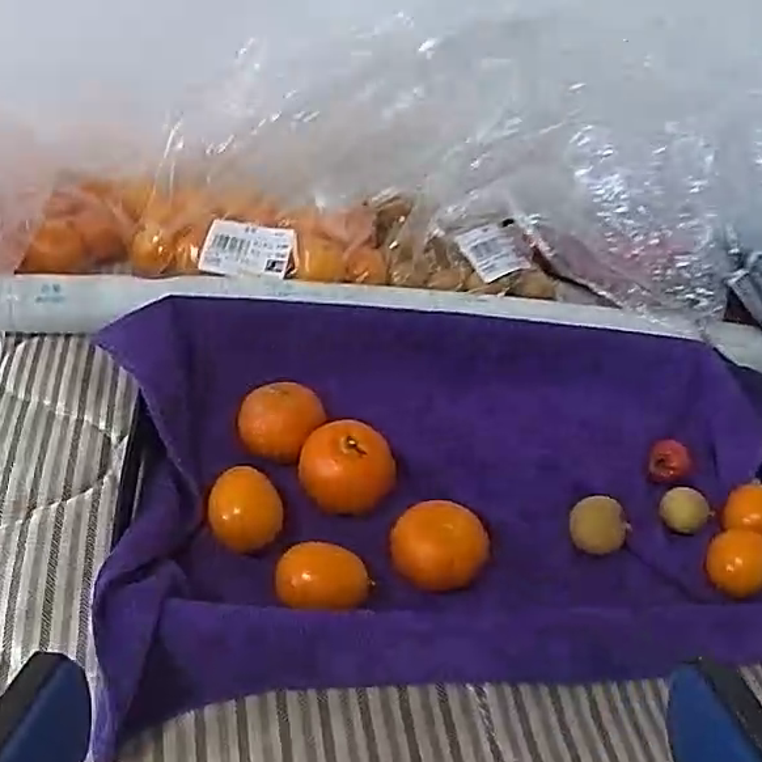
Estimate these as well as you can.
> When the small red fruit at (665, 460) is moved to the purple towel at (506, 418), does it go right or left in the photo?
left
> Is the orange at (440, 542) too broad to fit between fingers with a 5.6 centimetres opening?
no
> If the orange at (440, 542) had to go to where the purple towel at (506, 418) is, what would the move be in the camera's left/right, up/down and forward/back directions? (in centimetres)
4.3 centimetres to the right / 5.4 centimetres up / 10.4 centimetres forward
